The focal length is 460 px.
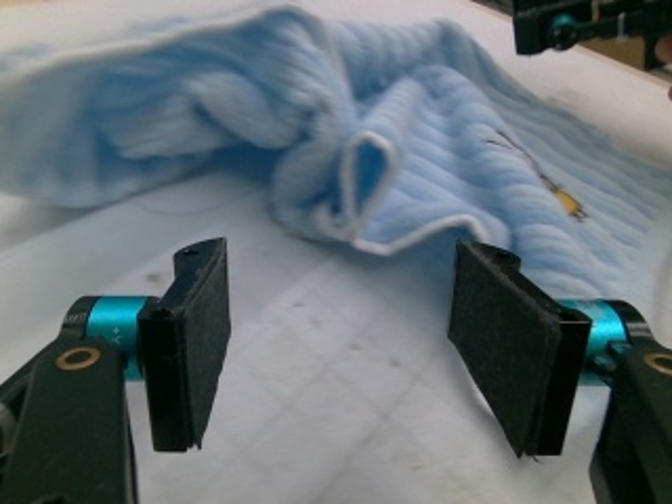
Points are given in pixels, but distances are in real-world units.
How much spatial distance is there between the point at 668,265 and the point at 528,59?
10.73 inches

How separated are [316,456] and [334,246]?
8.8 cm

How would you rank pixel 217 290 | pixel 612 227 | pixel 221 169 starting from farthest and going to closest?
pixel 612 227 → pixel 221 169 → pixel 217 290

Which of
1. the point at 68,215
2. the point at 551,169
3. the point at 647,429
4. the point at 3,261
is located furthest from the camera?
the point at 551,169

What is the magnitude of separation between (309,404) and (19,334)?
0.303ft

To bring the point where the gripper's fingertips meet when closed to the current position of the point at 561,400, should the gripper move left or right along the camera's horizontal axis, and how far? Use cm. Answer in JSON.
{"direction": "right", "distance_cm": 3.6}

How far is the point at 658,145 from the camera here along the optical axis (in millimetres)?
362

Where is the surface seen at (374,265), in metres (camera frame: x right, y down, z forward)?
(0.016, 0.006, 0.191)

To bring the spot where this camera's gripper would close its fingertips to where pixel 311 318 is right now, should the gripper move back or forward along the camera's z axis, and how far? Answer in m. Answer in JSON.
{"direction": "forward", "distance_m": 0.051}

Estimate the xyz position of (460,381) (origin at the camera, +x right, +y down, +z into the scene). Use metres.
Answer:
(0.043, 0.045, 0.162)

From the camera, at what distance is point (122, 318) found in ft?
0.24

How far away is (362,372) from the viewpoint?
0.15 meters

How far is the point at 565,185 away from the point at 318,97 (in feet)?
0.58

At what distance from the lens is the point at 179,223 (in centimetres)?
18.2

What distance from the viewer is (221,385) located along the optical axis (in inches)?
5.44

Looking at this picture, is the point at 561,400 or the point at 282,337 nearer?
the point at 561,400

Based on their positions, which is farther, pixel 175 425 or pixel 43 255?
pixel 43 255

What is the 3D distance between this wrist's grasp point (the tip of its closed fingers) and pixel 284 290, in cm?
6.0

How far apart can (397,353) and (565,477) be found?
0.203 ft

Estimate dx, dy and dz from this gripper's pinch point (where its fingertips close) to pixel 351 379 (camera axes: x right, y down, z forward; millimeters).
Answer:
(5, 34, 37)

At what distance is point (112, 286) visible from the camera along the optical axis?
0.15m

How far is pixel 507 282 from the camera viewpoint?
0.276 ft

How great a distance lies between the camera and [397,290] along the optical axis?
0.605 feet

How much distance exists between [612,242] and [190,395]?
9.68 inches

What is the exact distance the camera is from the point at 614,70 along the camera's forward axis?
475 millimetres

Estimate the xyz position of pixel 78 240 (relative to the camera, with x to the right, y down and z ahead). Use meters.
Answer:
(-0.097, -0.004, 0.164)

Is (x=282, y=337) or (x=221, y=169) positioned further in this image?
(x=221, y=169)
